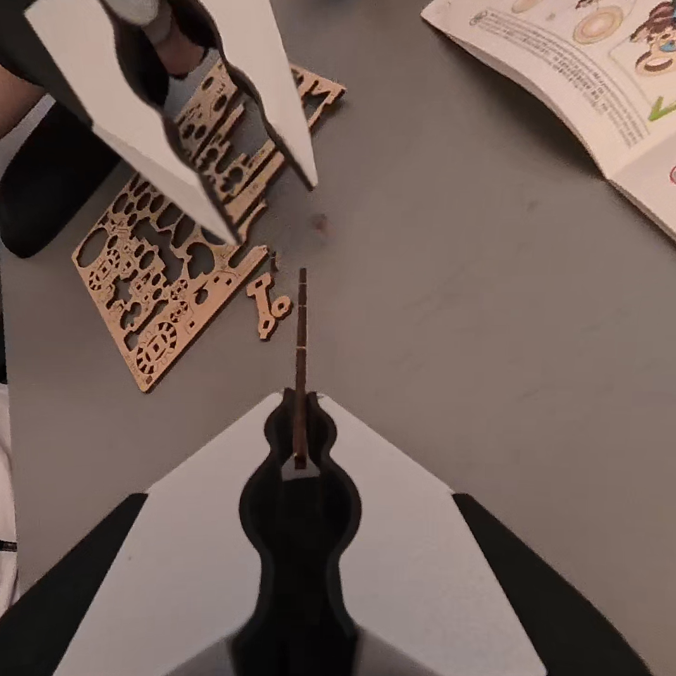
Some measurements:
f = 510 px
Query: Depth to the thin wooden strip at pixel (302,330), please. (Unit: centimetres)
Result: 17.4 cm.
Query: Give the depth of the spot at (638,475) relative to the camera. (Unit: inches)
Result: 5.6 in.
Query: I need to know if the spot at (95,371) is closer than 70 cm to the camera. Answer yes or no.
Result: Yes.
